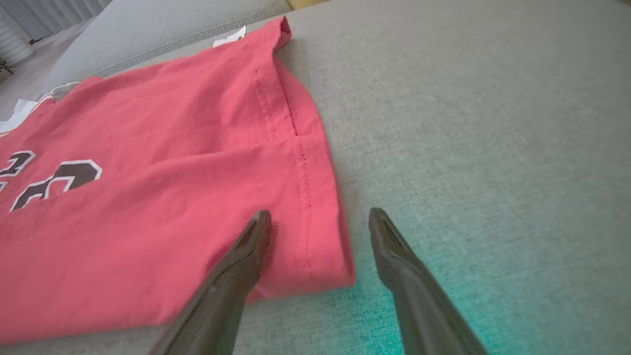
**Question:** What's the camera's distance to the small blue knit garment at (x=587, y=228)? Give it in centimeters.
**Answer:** I'd need a view that shows the small blue knit garment, and this one doesn't.

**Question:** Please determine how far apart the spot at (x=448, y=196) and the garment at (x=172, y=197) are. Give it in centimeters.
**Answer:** about 13.7 cm

